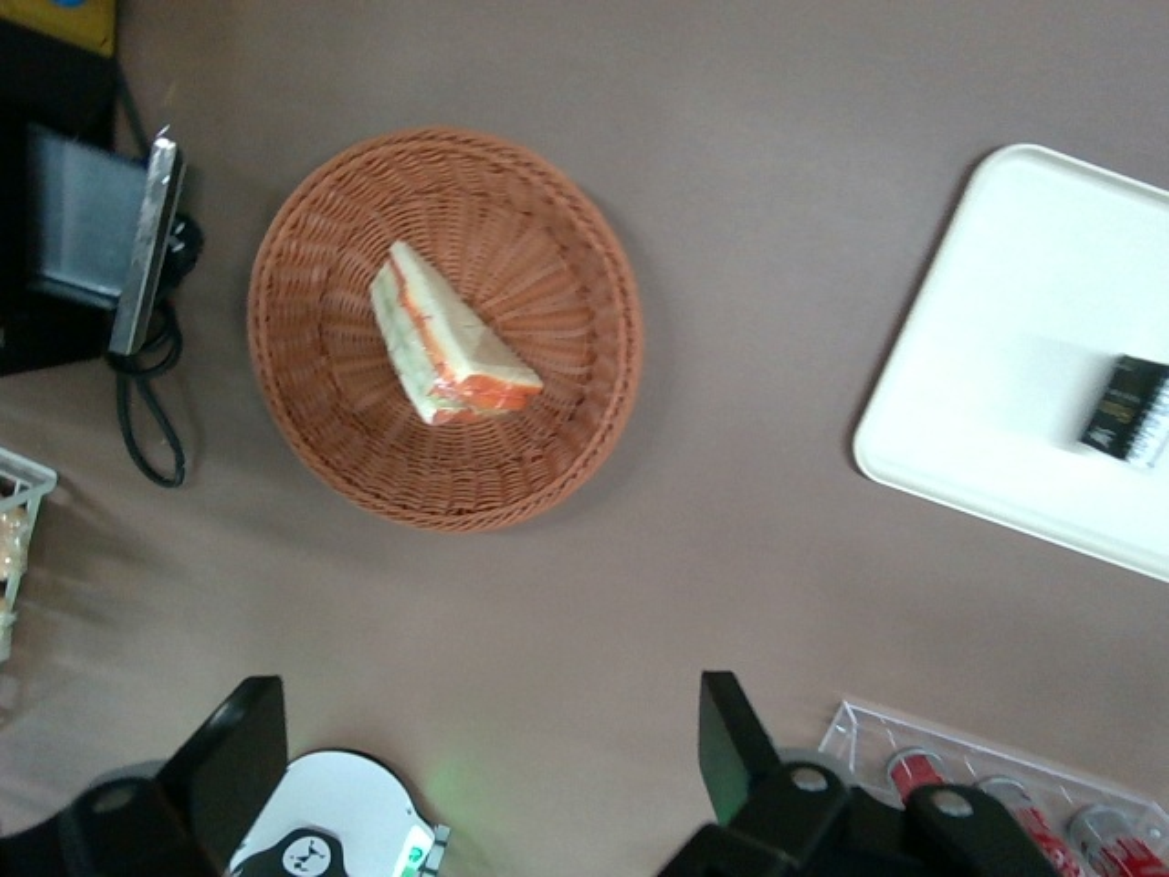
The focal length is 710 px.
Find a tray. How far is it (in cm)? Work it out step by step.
Position in the image: (1023, 349)
Endpoints: (1004, 524), (1124, 177)
Size in the image = sqrt((1124 - 1004)^2 + (524 - 177)^2) = 367 px
Real size ≈ 27.0 cm
Distance = focal length * real size / size in the image = 710 * 27.0 / 367 = 52.2 cm
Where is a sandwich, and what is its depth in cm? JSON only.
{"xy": [450, 342], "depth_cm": 46.2}
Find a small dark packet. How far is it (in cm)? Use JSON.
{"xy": [1124, 408], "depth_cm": 51.7}
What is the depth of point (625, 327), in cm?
50.3
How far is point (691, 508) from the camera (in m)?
0.600
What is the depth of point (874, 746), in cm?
64.9
